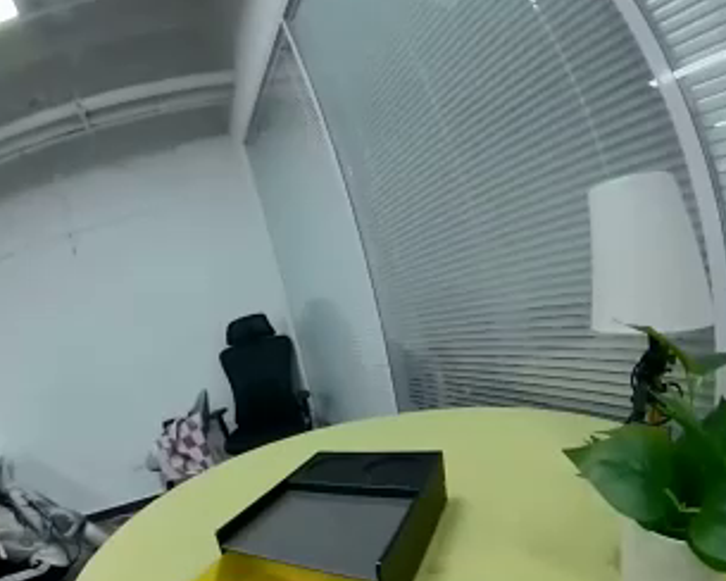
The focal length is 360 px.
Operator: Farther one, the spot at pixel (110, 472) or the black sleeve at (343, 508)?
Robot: The spot at pixel (110, 472)
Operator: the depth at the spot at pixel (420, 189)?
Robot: Approximately 1.13 metres
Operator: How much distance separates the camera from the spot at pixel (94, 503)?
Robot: Approximately 1.75 metres
